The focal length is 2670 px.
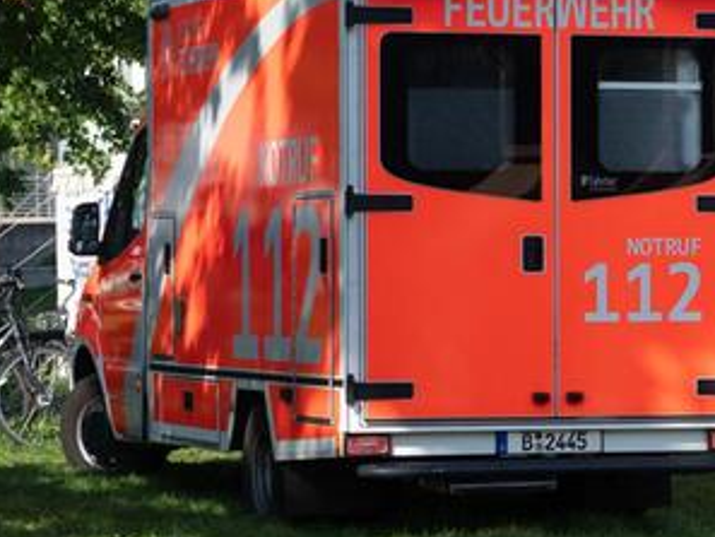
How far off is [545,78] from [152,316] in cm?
380

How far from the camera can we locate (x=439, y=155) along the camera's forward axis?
13.3 metres

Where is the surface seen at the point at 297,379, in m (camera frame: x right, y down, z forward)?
(-0.31, 0.57, 13.75)

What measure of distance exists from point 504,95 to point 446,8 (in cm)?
52

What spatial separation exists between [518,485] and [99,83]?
18937 mm

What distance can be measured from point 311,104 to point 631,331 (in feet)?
6.50

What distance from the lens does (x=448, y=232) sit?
13.3 meters

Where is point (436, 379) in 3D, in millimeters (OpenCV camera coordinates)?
(395, 549, 13264)

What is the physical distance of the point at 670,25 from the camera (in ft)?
44.3

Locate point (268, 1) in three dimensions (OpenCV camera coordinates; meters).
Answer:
(-0.47, -1.41, 14.16)

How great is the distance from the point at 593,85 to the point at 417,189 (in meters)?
1.06

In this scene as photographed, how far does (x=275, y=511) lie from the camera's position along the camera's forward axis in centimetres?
1449

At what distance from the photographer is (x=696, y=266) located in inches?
533

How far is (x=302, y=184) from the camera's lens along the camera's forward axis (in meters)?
13.7

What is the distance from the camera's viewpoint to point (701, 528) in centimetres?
1395

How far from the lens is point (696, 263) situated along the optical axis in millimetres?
13547

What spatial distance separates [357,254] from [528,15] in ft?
4.84

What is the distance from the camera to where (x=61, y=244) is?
1251 inches
